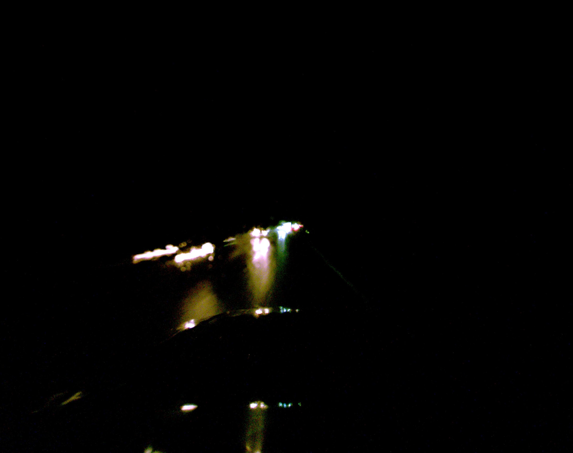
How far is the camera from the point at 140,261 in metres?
9.87

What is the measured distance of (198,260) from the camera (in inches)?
313

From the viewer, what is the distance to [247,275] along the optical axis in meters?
6.76

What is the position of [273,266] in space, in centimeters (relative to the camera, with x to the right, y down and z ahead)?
(-64, 154, 808)

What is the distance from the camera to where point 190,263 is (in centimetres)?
783

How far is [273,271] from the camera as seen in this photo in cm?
741

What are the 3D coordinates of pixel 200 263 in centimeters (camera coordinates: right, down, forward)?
(-332, 139, 791)

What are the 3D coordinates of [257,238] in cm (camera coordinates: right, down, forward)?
(-453, 174, 2950)

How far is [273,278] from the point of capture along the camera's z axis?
6544 mm

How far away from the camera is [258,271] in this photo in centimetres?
728

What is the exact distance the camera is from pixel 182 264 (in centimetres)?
779

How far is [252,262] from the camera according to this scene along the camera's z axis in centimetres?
912

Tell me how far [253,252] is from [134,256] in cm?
628

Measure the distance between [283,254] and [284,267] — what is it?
340 centimetres
